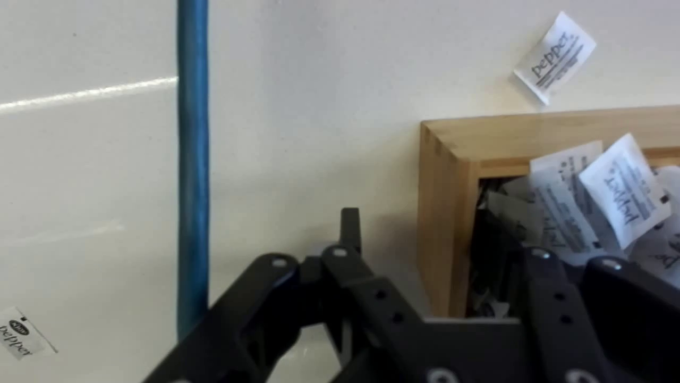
**Question:** Camera-to-pixel column 486, row 150 range? (in cm) Number only.
**Answer:** 14.9

**Question:** depth of pixel column 566, row 280
(in cm) Number only.
**Answer:** 10.5

**Question:** Depth reading at pixel column 188, row 101? (in cm) Number only.
**Answer:** 9.7

**Question:** What's the camera's distance to pixel column 632, row 37? (in cm) Number only.
**Answer:** 18.3

**Question:** Length of the straight line joining pixel column 418, row 252 and pixel column 632, row 37? (in cm) Number only.
**Answer:** 14.6

**Question:** How far into the scene is pixel column 418, row 252, counting from the camera? (in cm) Number only.
**Answer:** 22.1

**Question:** Tell me if pixel column 552, row 198 is nearer to the camera than 7 centimeters. Answer yes or no.
**Answer:** no

**Question:** What's the depth of pixel column 223, row 18 in this frame? (in cm) Number only.
**Answer:** 17.1

